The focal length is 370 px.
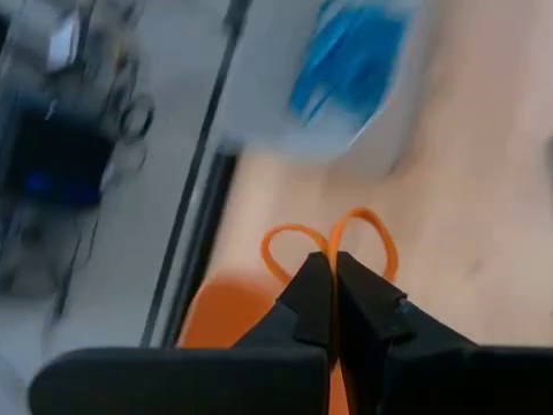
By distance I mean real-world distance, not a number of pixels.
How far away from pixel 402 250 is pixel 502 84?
0.457 ft

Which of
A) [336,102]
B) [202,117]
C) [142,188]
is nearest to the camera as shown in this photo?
[336,102]

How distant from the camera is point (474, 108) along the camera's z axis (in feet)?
0.88

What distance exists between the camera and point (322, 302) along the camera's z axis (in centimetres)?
7.3

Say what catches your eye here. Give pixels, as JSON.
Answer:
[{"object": "orange rubber band", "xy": [328, 240]}]

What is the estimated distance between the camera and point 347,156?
0.25 metres

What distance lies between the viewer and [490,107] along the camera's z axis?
26.0 centimetres

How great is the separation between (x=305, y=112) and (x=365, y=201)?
0.11 m

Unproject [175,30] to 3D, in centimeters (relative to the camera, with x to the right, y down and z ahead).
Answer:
(-58.4, -102.9, 220.1)

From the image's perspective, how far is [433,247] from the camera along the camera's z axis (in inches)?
10.35

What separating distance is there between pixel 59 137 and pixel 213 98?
3.097 feet

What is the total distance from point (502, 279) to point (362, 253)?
100 mm

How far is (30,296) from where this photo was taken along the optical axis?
2573 millimetres

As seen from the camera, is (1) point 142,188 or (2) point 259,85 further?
(1) point 142,188

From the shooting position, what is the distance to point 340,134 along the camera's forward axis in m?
0.33

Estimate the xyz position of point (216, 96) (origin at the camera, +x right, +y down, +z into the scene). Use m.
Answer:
(-0.291, -0.540, 1.834)

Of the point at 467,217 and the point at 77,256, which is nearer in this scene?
the point at 467,217

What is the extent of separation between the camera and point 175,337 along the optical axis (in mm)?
383
